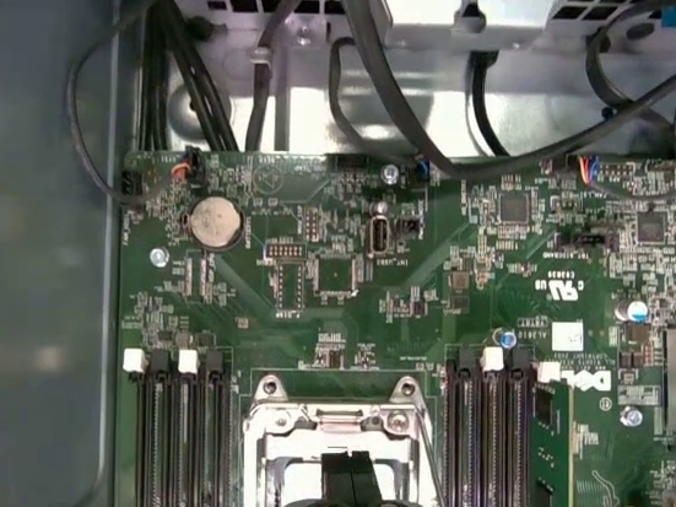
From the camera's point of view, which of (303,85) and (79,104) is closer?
(79,104)

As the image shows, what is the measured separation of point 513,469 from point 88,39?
23.0 centimetres

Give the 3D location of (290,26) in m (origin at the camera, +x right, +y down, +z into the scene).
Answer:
(-0.021, -0.101, 0.219)

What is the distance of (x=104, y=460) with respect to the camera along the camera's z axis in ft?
0.600

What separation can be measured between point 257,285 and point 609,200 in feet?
0.496

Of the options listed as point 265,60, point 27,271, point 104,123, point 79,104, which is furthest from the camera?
point 265,60

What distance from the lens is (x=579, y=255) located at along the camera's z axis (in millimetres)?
205

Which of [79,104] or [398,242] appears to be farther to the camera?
[398,242]

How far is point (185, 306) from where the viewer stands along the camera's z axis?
19.6cm

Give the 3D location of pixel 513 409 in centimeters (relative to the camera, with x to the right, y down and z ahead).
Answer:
(7.0, 6.2, 19.3)

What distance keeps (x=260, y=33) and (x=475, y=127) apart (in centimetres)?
10.6

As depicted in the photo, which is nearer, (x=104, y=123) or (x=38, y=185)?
(x=38, y=185)

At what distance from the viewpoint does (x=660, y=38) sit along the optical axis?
0.228 metres

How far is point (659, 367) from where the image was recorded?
20.3cm

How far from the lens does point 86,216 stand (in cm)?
17.5

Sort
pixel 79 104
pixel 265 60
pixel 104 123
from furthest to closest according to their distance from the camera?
1. pixel 265 60
2. pixel 104 123
3. pixel 79 104

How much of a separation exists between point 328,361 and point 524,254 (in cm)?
9.2

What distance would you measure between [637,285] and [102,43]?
22.9 centimetres

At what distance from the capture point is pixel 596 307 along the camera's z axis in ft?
0.668

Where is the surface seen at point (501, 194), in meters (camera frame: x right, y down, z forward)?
(0.068, -0.024, 0.206)

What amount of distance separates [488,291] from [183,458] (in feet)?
0.463

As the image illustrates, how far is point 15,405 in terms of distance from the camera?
13.1 cm

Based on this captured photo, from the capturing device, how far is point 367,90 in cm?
22.1
